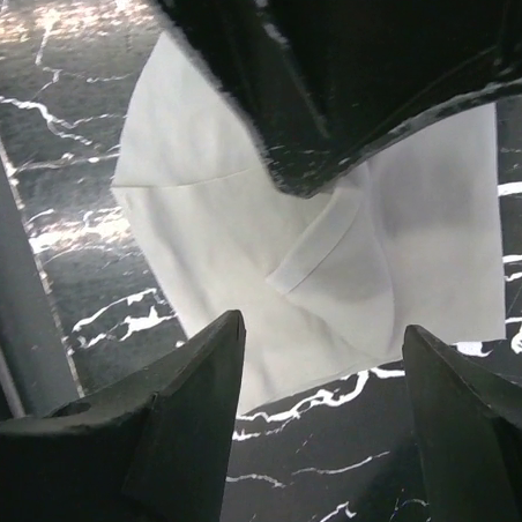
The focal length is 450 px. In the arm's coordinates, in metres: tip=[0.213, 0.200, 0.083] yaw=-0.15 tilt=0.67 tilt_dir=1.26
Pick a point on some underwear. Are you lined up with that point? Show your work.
Underwear: at (330, 258)
Going straight down, the gripper lands at: (302, 282)
Offset right in the picture ~ 0.014 m
Offset up in the picture ~ 0.012 m
Picture right, in the arm's axes = (cos(yaw), sin(yaw)) = (cos(-0.15), sin(-0.15)) = (0.989, -0.149)
Picture up, in the arm's axes = (-sin(yaw), cos(yaw)) = (0.149, 0.989)
Move = offset right * picture right + offset up * picture up = 0.014 * (0.989, -0.149) + 0.012 * (0.149, 0.989) = (0.016, 0.010) m
Goal = tip + move = (0.213, 0.200) + (0.016, 0.010) = (0.229, 0.210) m
Length of the move = sqrt(0.016**2 + 0.010**2) = 0.019 m
Lined up (within 0.02 m)? 0.019 < 0.02, so yes
